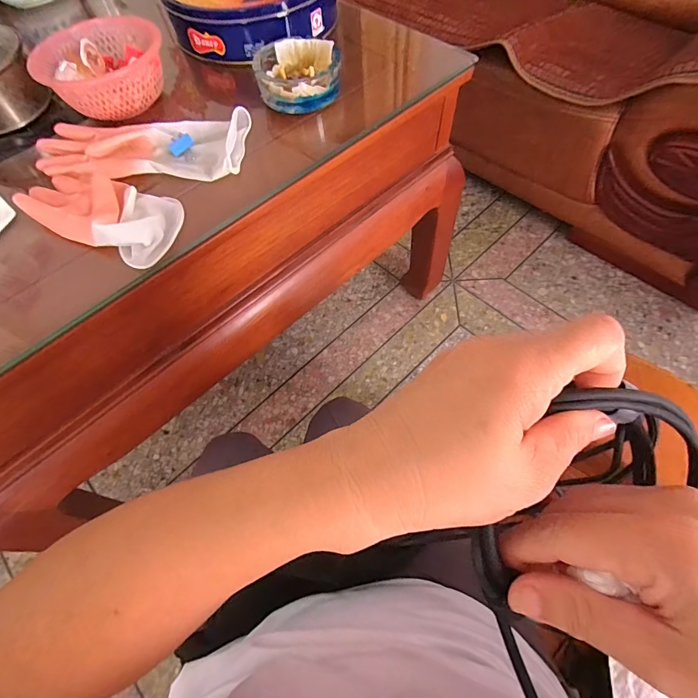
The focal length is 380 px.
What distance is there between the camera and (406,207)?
728 mm

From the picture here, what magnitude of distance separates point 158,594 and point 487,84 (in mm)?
1288

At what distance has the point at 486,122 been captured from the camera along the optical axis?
43.63 inches

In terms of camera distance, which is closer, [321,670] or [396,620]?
[321,670]

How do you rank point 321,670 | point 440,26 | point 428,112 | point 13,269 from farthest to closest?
point 440,26, point 428,112, point 13,269, point 321,670

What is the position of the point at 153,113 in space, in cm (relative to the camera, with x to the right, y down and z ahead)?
(-30.8, -37.2, 60.1)

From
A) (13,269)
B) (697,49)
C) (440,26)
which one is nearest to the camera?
(13,269)

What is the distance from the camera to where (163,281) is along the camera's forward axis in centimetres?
46.5

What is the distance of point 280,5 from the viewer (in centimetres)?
61.2

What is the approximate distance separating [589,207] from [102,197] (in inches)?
46.03

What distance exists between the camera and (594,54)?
0.988 m

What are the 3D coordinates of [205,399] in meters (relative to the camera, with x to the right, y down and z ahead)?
(-0.385, 0.135, 1.018)

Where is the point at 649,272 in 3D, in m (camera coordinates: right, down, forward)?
(0.864, -0.219, 1.094)

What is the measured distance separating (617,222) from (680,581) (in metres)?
1.193

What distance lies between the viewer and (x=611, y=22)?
1052mm

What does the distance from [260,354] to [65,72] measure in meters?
0.695

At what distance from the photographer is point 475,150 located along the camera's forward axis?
1.186m

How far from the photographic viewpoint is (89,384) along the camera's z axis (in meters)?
0.514

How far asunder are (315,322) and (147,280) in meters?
0.685

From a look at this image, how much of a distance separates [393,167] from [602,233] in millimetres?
790

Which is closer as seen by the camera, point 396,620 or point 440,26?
point 396,620

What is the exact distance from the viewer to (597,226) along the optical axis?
109.6cm

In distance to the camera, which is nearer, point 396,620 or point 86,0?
point 396,620
